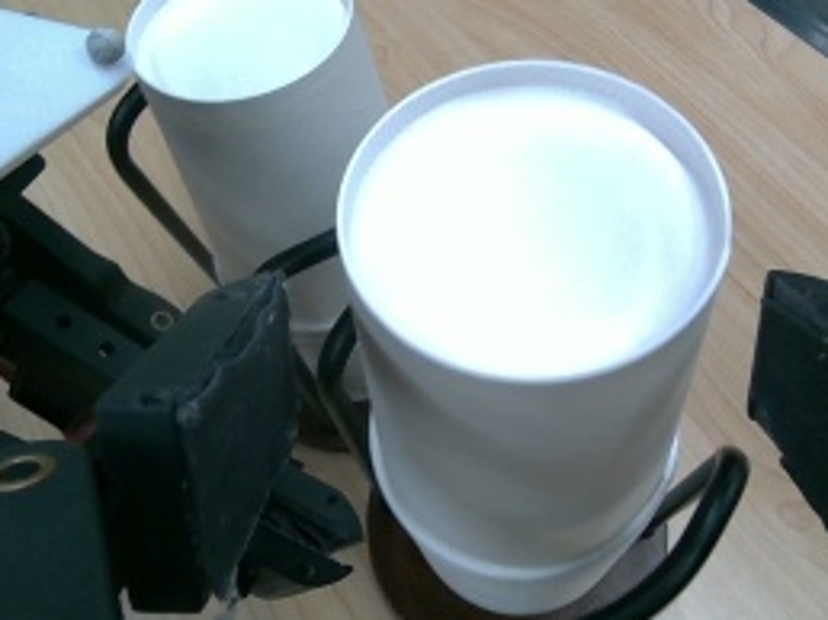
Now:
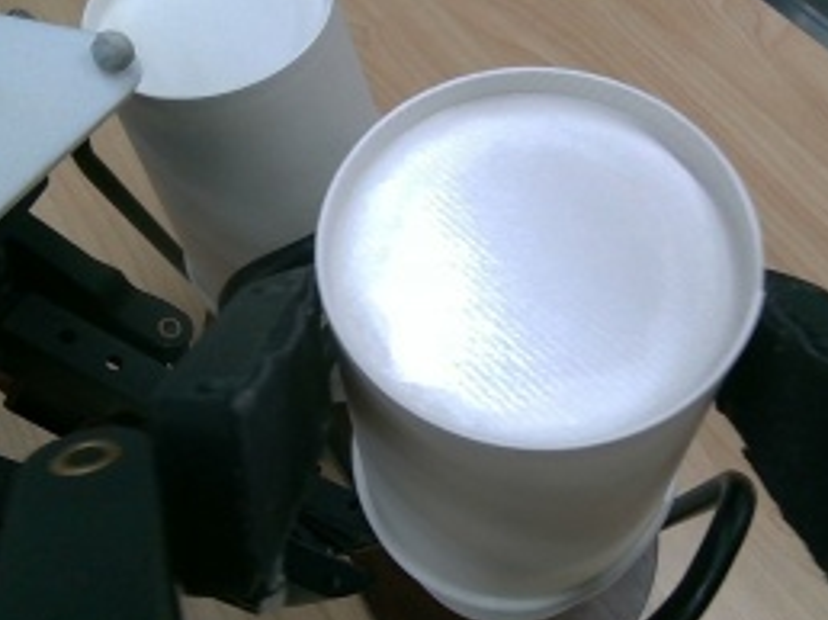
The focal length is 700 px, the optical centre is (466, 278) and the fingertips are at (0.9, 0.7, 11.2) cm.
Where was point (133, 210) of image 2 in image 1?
[167, 216]
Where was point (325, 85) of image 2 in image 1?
[344, 93]
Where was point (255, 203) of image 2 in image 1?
[272, 204]
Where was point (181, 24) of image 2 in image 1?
[211, 39]
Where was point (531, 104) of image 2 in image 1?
[527, 94]
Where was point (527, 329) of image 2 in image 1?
[520, 287]
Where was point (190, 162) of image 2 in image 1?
[215, 163]
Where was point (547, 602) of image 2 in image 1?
[551, 571]
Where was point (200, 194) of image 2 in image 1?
[224, 195]
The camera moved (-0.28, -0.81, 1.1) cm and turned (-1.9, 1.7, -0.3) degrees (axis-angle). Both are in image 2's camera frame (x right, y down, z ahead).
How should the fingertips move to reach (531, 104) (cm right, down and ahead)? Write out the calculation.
Match in image 1: (527, 94)
Lens distortion: small
With the camera's turn undone = (527, 94) rotated by (1.9, -1.7, 0.3) degrees = (508, 70)
Disparity in y = 70 - 104 = -34 px
Pixels from centre = 70 - 278 = -208 px
Depth = (focal length · move down - pixels from centre · move ahead) / disparity = (700 · (-0.81) - (-208) · 1.1) / (-34) = (-567 - (-228.8)) / (-34) = -338.2 / (-34) = 9.9 cm
Right of the camera = (x - centre x) · depth / focal length = (531 - 466) · 9.9 / 700 = 0.9 cm
Down from the camera = (y - centre y) · depth / focal length = (104 - 278) · 9.9 / 700 = -2.5 cm
Offset = (right, down, depth) - fingertips = (0.9, -2.5, 9.9) - (0.9, 0.7, 11.2) = (0.0, -3.2, -1.3) cm
Between the fingers? no
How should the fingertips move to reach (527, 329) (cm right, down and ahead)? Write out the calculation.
Match in image 1: (520, 287)
Lens distortion: small
With the camera's turn undone = (520, 287) rotated by (1.9, -1.7, 0.3) degrees = (499, 264)
Disparity in y = 264 - 329 = -65 px
Pixels from centre = 264 - 278 = -14 px
Depth = (focal length · move down - pixels from centre · move ahead) / disparity = (700 · (-0.81) - (-14) · 1.1) / (-65) = (-567 - (-15.4)) / (-65) = -551.6 / (-65) = 8.5 cm
Right of the camera = (x - centre x) · depth / focal length = (527 - 466) · 8.5 / 700 = 0.7 cm
Down from the camera = (y - centre y) · depth / focal length = (329 - 278) · 8.5 / 700 = 0.6 cm
Offset = (right, down, depth) - fingertips = (0.7, 0.6, 8.5) - (0.9, 0.7, 11.2) = (-0.2, -0.1, -2.7) cm
Between the fingers? maybe
